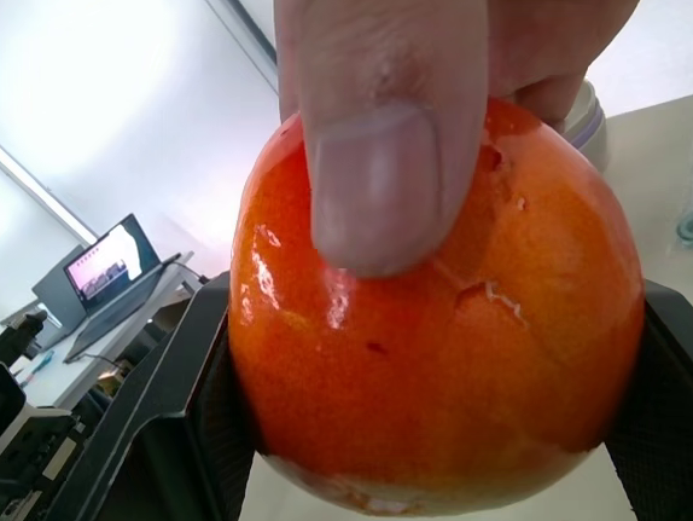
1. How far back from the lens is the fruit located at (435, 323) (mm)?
approximately 57 mm
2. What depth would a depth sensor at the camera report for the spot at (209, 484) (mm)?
approximately 63 mm
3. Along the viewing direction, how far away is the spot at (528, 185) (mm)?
approximately 61 mm
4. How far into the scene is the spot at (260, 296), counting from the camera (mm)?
approximately 62 mm
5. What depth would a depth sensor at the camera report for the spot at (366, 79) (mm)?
approximately 51 mm
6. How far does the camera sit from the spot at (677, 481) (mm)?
approximately 63 mm
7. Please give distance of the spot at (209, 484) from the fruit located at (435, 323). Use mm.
approximately 36 mm
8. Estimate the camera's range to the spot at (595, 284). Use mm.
approximately 61 mm
